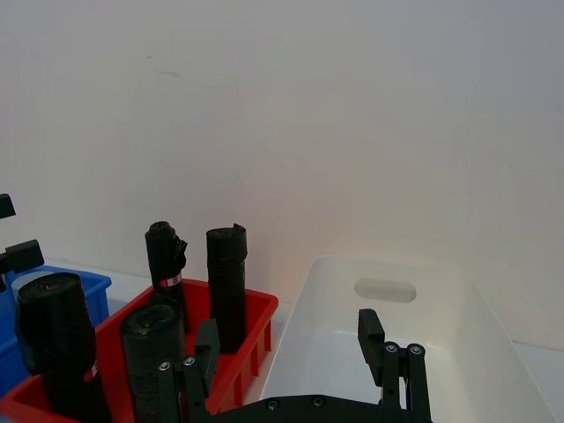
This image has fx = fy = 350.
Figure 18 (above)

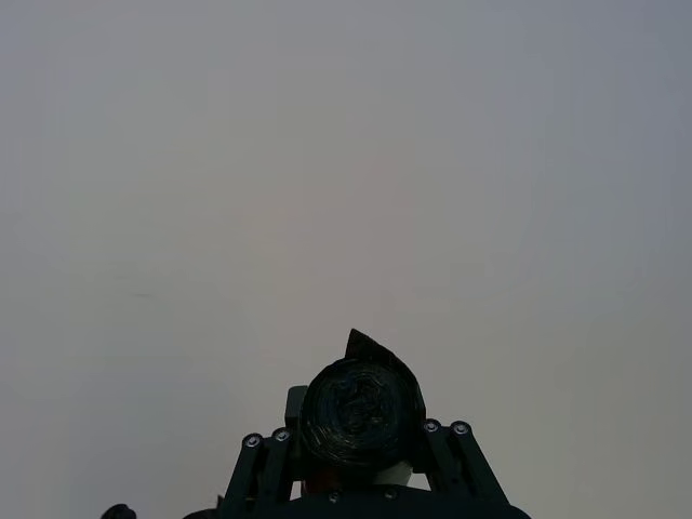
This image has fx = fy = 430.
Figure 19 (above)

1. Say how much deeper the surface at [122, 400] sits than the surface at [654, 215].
5.6 inches.
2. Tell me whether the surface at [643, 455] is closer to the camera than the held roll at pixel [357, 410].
No.
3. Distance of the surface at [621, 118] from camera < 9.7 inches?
No.
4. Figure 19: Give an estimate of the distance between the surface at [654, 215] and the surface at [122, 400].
24.7 inches.
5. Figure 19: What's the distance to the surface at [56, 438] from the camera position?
22.1 inches.
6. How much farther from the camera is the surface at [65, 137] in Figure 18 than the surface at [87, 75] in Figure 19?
3.5 inches.
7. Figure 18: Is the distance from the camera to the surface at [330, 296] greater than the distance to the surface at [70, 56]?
No.
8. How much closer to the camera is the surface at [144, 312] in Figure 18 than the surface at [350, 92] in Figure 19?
7.7 inches.
